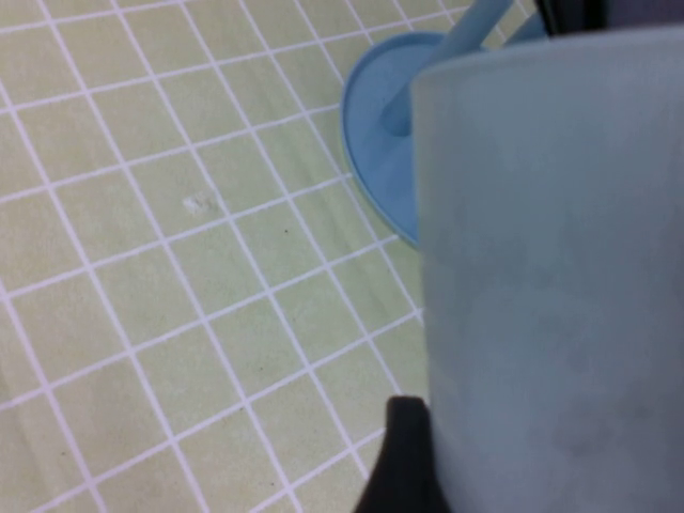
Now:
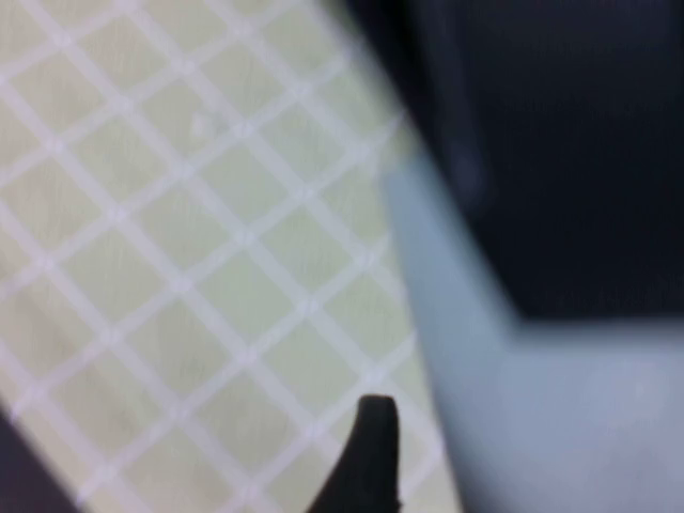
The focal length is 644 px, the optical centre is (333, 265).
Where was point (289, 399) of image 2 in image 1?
[205, 490]
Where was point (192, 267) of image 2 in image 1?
[146, 338]
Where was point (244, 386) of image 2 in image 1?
[164, 467]
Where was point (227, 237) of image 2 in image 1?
[186, 317]
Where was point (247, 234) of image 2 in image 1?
[206, 319]
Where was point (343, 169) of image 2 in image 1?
[308, 283]
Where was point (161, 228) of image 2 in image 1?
[126, 293]
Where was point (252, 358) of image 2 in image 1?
[180, 441]
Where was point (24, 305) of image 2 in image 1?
out of view
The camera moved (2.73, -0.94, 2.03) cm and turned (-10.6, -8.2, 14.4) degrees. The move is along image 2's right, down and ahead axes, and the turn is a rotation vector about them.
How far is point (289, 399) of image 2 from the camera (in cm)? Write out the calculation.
In image 1: (205, 490)
Lens distortion: small
Without the rotation = (205, 490) rotated by (10.6, 8.2, -14.4) degrees = (344, 374)
Shift in x = 344 - 289 = 55 px
Pixels from centre = 344 - 333 = 11 px
Depth = (focal length * move right - pixels from centre * move ahead) / shift = (644 * 2.73 - 11 * 2.03) / 55 = (1758.12 - 22.33) / 55 = 1735.79 / 55 = 31.6 cm
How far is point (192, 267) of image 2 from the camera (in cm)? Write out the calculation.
In image 1: (146, 338)
Lens distortion: small
Without the rotation = (146, 338) rotated by (10.6, 8.2, -14.4) degrees = (251, 250)
Shift in x = 251 - 192 = 59 px
Pixels from centre = 251 - 333 = -82 px
Depth = (focal length * move right - pixels from centre * move ahead) / shift = (644 * 2.73 - (-82) * 2.03) / 59 = (1758.12 - (-166.46)) / 59 = 1924.58 / 59 = 32.6 cm
